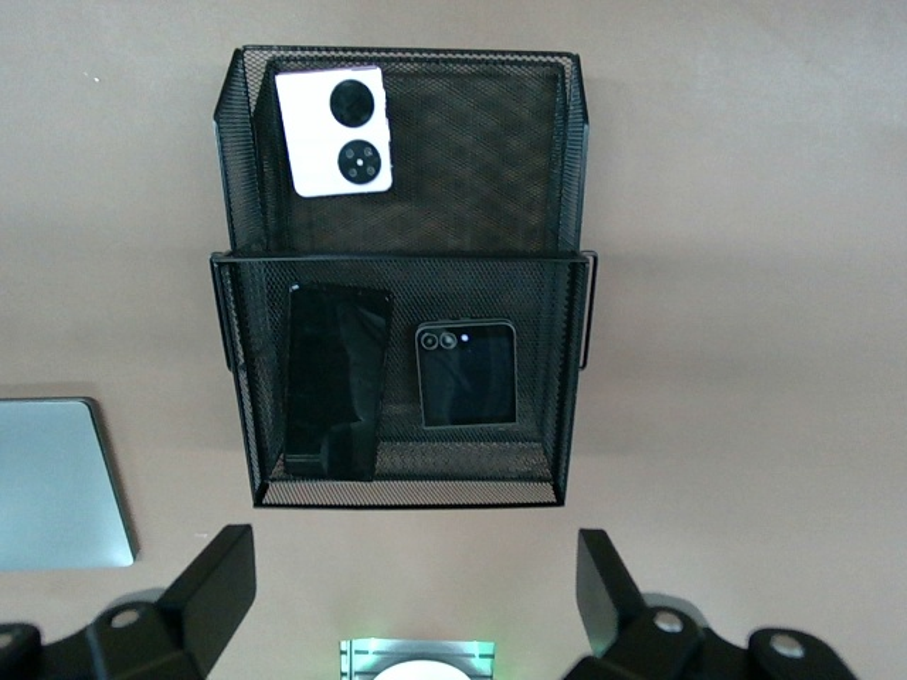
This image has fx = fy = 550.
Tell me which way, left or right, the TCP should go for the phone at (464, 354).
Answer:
right
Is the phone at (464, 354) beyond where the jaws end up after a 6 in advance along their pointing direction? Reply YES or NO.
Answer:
YES.
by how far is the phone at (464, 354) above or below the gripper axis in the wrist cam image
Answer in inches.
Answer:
up by 0.6
